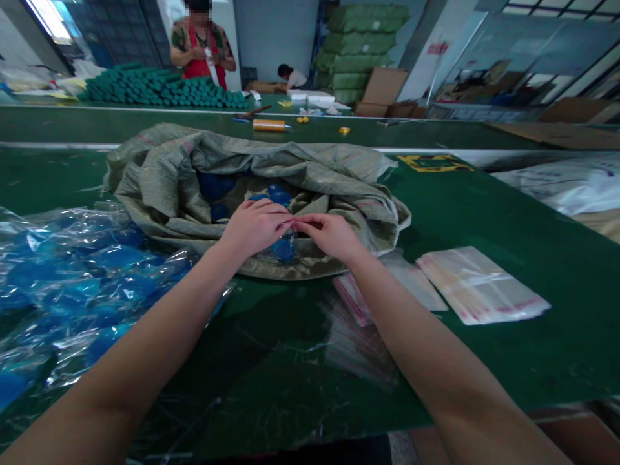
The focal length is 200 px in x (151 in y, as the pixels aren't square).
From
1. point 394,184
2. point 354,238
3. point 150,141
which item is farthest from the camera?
point 394,184

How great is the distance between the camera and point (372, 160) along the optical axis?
2.166 feet

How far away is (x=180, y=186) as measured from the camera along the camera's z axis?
44.6 centimetres

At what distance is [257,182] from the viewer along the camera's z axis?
62.1 cm

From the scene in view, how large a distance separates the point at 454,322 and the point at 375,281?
0.217 meters

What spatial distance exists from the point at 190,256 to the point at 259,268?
5.07 inches

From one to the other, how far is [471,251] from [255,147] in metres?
0.632

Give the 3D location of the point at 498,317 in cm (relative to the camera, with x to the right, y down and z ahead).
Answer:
(29.0, 17.7, 35.1)

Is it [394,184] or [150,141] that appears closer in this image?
[150,141]

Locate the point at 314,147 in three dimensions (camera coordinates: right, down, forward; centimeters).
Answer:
(1.1, -40.1, 73.3)

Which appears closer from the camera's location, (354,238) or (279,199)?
(354,238)

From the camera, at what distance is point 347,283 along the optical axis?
390mm

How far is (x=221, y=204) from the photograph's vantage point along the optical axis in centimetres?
47.3

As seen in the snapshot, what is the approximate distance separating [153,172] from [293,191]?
358 mm

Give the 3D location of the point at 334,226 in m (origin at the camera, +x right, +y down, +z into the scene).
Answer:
(0.036, -0.013, 0.317)

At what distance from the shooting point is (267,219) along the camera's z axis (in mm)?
264

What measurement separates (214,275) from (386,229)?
365mm

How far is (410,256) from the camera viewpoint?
0.476 metres

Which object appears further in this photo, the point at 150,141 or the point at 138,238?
the point at 150,141

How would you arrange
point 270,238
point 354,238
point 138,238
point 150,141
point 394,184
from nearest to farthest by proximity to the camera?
point 270,238 → point 354,238 → point 138,238 → point 150,141 → point 394,184

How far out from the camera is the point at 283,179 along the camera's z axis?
636 millimetres

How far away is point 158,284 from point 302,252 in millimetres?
270

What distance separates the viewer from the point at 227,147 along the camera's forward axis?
55.8 cm
